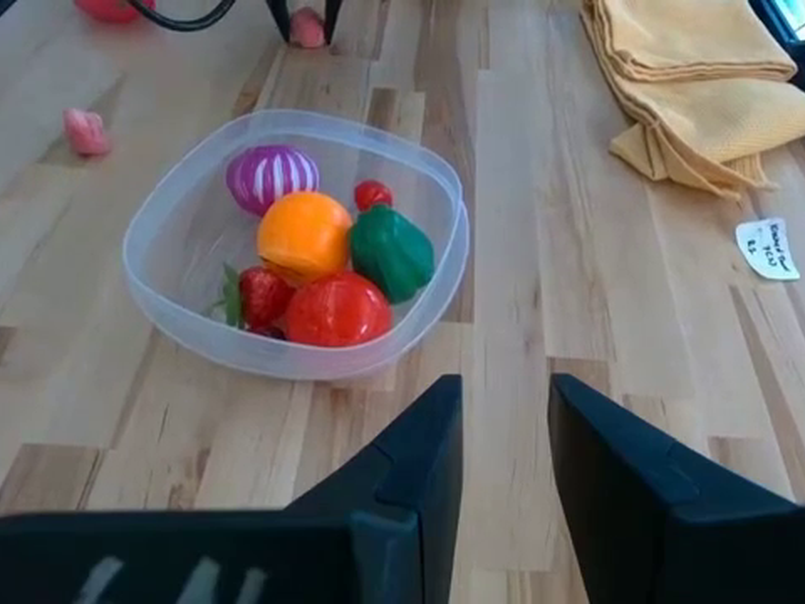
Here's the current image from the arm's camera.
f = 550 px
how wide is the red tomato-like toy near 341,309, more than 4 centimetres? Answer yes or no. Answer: Yes.
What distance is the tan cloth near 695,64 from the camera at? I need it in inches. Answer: About 20.1 inches.
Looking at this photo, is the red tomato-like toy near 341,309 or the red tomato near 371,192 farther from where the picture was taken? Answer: The red tomato.
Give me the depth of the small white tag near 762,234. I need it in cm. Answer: About 40.9 centimetres.
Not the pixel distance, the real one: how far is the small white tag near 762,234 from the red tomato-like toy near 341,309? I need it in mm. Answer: About 323 millimetres.
